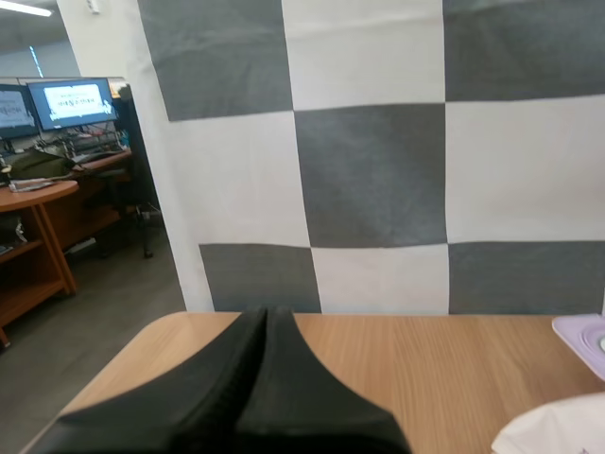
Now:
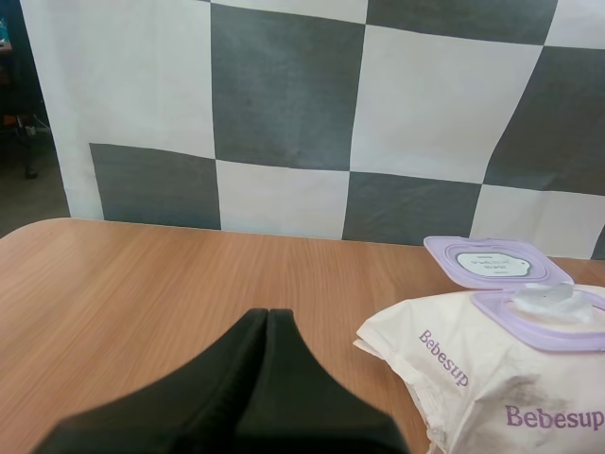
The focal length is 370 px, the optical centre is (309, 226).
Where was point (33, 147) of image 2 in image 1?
[148, 229]
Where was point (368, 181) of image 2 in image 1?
[469, 251]
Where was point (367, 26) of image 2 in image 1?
[447, 103]
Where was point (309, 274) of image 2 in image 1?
[420, 360]
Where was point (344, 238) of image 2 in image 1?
[451, 313]
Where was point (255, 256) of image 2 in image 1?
[360, 342]
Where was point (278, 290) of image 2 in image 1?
[389, 382]
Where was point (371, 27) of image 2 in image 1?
[451, 104]
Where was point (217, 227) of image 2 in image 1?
[318, 311]
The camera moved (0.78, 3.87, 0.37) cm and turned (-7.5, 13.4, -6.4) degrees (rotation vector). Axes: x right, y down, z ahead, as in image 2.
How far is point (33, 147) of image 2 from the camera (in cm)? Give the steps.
In image 1: (148, 229)
Lens distortion: small
Corrected for the turn = (148, 229) rotated by (7.5, -13.4, 6.4) degrees = (32, 151)
Parallax in y = 151 - 147 = 4 px, too small to triangulate
Depth ≈ 227.8 cm
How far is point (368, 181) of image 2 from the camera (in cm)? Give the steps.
In image 1: (469, 251)
Lens distortion: small
Corrected for the turn = (469, 251) rotated by (7.5, -13.4, 6.4) degrees = (373, 214)
Parallax in y = 214 - 181 = 33 px
Pixels from centre = 214 - 226 = -12 px
Depth = (focal length · move down - pixels from centre · move ahead) / parallax = (370 · 3.87 - (-12) · 0.37) / 33 = (1431.9 - (-4.44)) / 33 = 1436.34 / 33 = 43.5 cm
